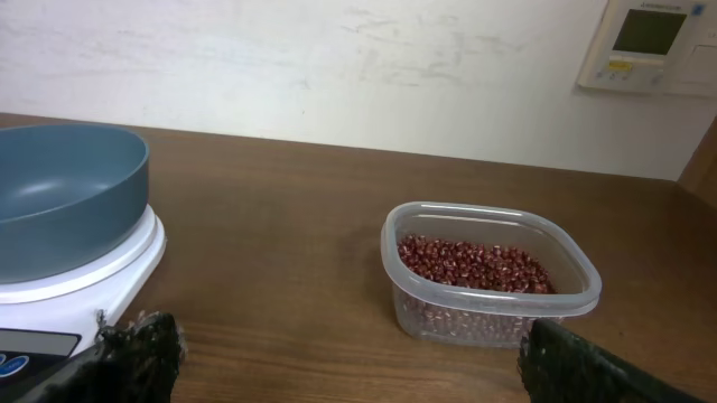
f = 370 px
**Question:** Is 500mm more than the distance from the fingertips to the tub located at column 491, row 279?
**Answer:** yes

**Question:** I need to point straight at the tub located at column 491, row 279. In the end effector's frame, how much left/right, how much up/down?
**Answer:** right: 112mm and down: 114mm

